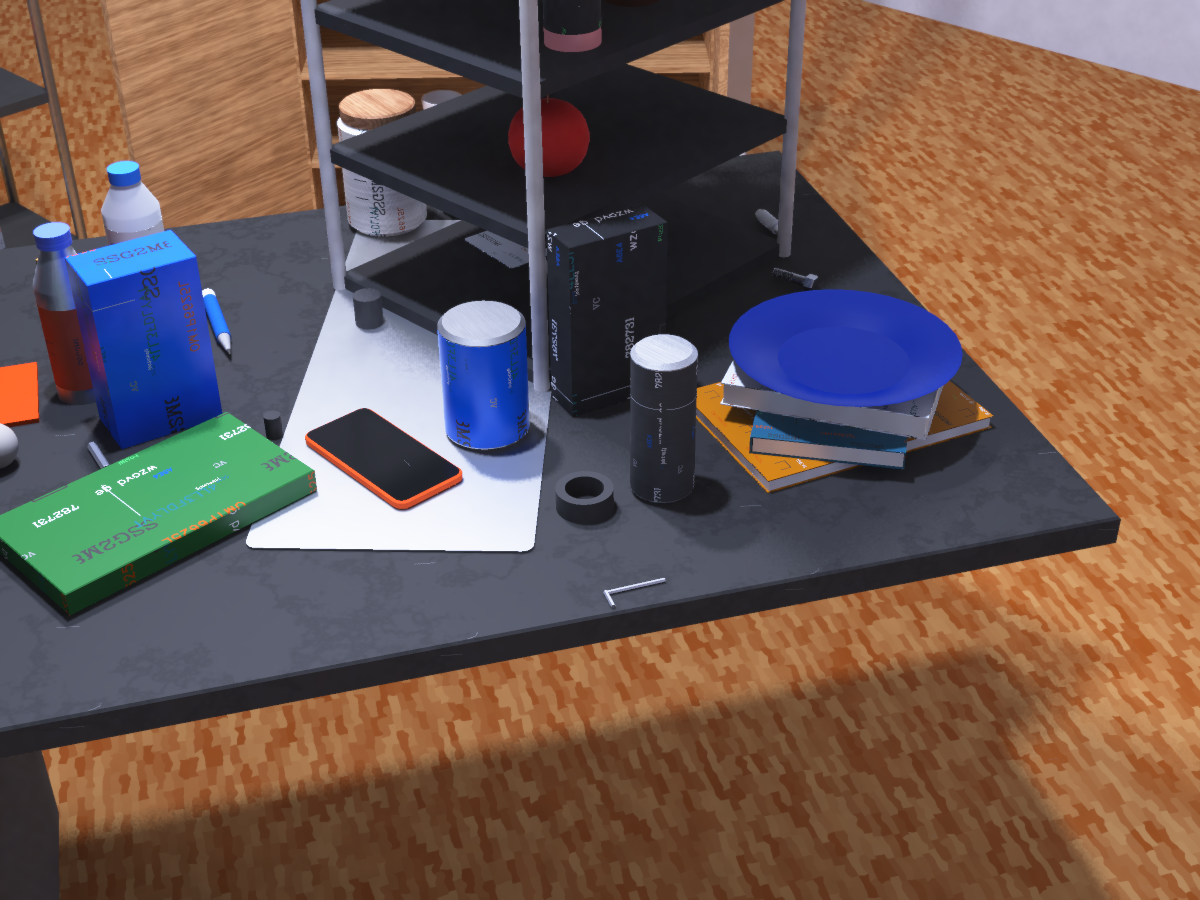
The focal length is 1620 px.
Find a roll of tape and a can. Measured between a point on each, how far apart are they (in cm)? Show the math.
Roll of tape: at (584, 506), depth ≈ 129.2 cm
Can: at (663, 418), depth ≈ 127.2 cm
Gap across the image ≈ 9.4 cm
Depth gap = 129.2 - 127.2 = 2.0 cm
Distance = sqrt(gap across the image^2 + depth gap^2) = sqrt(9.4^2 + 2.0^2) = 9.6 cm
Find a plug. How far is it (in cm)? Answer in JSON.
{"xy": [767, 220], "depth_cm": 173.0}
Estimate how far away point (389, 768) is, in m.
2.234
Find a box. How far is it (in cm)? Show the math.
Pixel: (603, 303)
Opposite edges: (606, 214), (612, 404)
Apparent size = sqrt((612 - 606)^2 + (404 - 214)^2) = 190 px
Physical size ≈ 17.3 cm
Depth = focal length * physical size / apparent size = 1620 * 17.3 / 190 = 147.5 cm
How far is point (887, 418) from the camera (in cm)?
134.8
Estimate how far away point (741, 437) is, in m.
1.381
